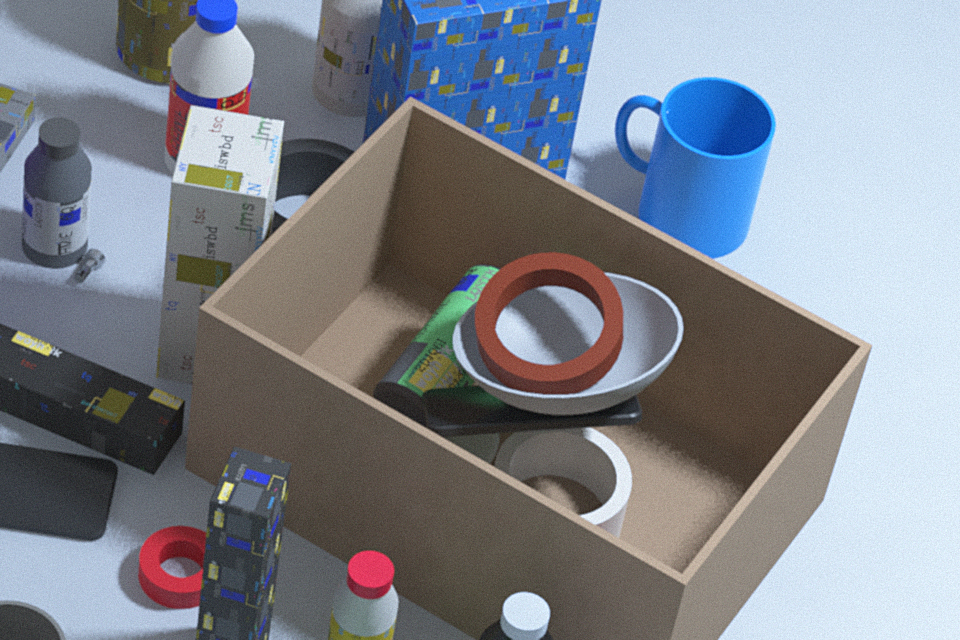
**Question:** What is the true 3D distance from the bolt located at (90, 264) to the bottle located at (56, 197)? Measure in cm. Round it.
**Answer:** 7 cm

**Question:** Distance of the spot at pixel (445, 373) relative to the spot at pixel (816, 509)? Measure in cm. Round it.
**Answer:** 29 cm

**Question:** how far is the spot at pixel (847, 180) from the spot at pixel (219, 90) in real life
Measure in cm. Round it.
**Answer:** 51 cm

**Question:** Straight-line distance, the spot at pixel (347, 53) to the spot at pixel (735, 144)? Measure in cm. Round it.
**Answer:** 31 cm

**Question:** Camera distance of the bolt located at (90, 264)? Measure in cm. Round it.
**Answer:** 247 cm

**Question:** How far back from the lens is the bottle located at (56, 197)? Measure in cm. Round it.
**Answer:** 243 cm

